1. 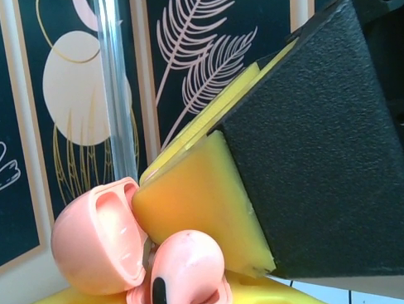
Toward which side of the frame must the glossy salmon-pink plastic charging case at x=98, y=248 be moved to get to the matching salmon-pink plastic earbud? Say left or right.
Right.
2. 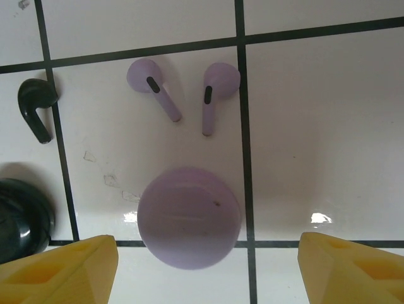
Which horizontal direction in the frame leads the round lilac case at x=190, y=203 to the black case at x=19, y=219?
Left.
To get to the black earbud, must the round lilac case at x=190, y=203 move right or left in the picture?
Left.
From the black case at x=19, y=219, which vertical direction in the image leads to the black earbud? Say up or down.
Up.
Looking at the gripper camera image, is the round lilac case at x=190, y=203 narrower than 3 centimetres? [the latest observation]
No.
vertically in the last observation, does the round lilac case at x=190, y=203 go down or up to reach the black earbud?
Up.
